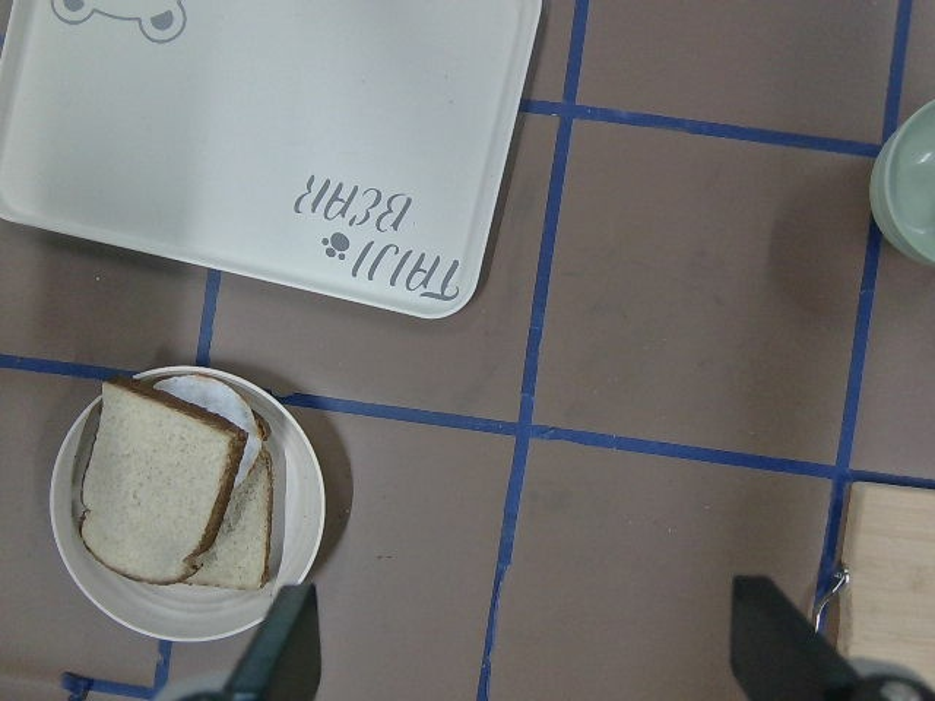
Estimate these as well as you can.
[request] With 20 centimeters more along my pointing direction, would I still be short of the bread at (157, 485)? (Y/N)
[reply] Y
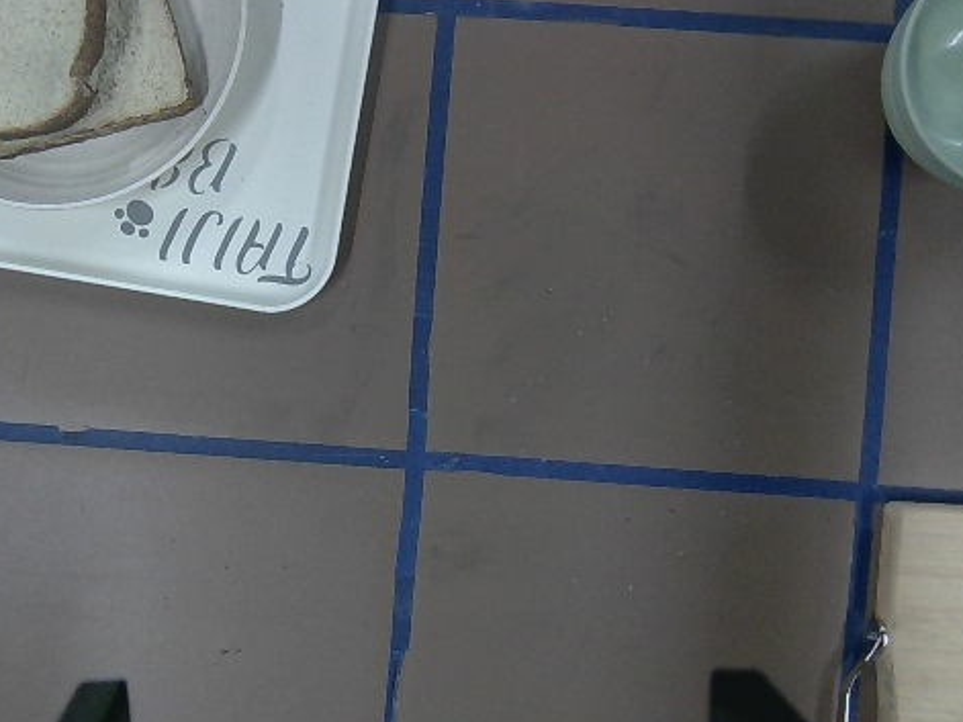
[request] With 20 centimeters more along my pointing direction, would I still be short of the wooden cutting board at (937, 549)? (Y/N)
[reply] Y
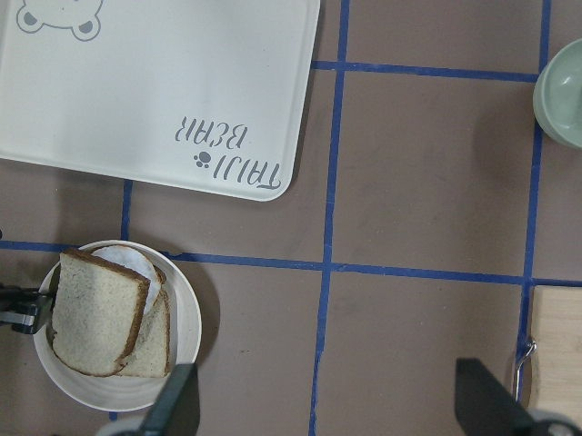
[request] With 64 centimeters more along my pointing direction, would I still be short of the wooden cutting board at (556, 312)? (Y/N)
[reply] N
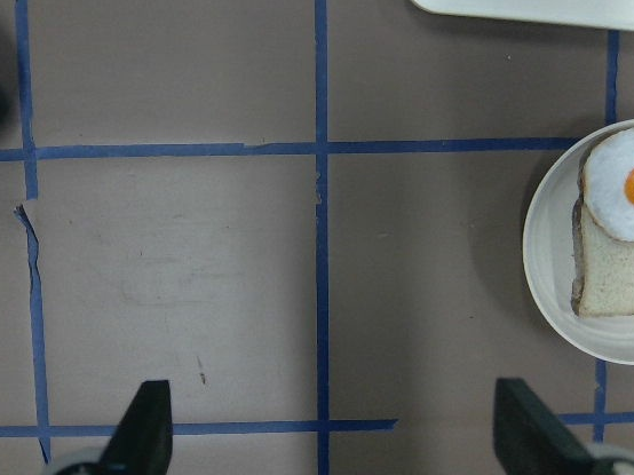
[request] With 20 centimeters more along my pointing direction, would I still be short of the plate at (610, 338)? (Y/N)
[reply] Y
